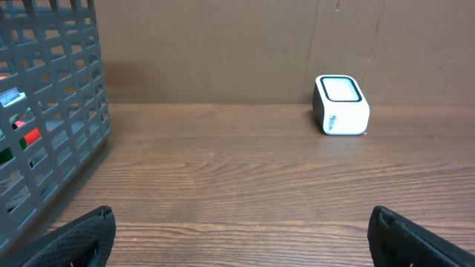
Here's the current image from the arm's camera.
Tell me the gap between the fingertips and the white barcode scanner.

I'd put it at 431 mm.

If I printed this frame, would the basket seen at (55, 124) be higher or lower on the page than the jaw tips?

The basket seen at (55, 124) is higher in the frame.

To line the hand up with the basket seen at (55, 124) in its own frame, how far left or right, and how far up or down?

Move the gripper 211 mm to the left and 39 mm down.

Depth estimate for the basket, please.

I'd say 276 mm.

